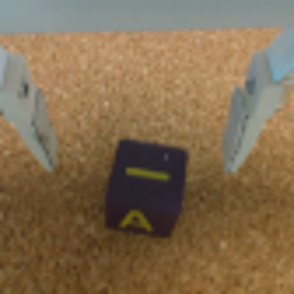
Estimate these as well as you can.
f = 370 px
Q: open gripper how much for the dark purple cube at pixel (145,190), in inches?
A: 1.3 inches or so.
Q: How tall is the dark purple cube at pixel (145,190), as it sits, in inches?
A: It's 1.4 inches tall.
